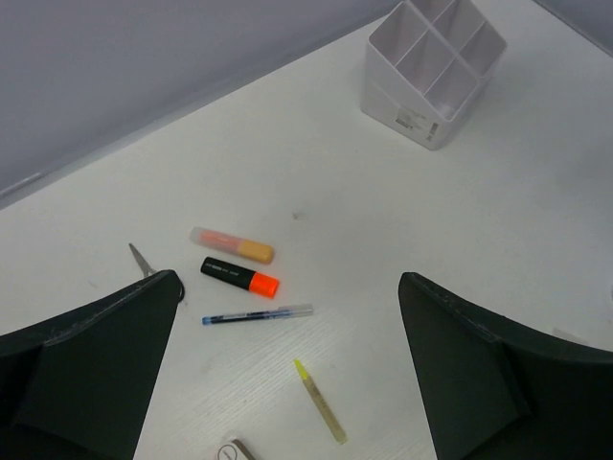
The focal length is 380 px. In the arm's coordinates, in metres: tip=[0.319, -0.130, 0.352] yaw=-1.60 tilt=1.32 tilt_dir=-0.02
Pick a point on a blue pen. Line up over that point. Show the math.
Blue pen: at (301, 310)
Spot straight below the gripper: (305, 367)
Gap right in the image ≈ -0.005 m
Gap up in the image ≈ 0.068 m
Image right, in the arm's axes = (cos(yaw), sin(yaw)) = (cos(-1.60), sin(-1.60)) = (-0.029, -1.000)
Image up, in the arm's axes = (-sin(yaw), cos(yaw)) = (1.000, -0.029)
Move = gap right · image right + gap up · image up = -0.005 · (-0.029, -1.000) + 0.068 · (1.000, -0.029) = (0.068, 0.003) m
New position = tip + move = (0.319, -0.130) + (0.068, 0.003) = (0.387, -0.127) m
Distance to move = √(0.068² + 0.003²) = 0.068 m
Lined up before moving (within 0.02 m)? 0.068 ≥ 0.02, so no
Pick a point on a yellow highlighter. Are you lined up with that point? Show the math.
Yellow highlighter: at (322, 406)
Spot straight below the gripper: (305, 367)
Gap right in the image ≈ 0.020 m
Gap up in the image ≈ -0.044 m
Image right, in the arm's axes = (cos(yaw), sin(yaw)) = (cos(-1.60), sin(-1.60)) = (-0.029, -1.000)
Image up, in the arm's axes = (-sin(yaw), cos(yaw)) = (1.000, -0.029)
Move = gap right · image right + gap up · image up = 0.020 · (-0.029, -1.000) + (-0.044) · (1.000, -0.029) = (-0.045, -0.019) m
New position = tip + move = (0.319, -0.130) + (-0.045, -0.019) = (0.274, -0.149) m
Distance to move = √((-0.045)² + (-0.019)²) = 0.049 m
Lined up (within 0.02 m)? 0.049 ≥ 0.02, so no
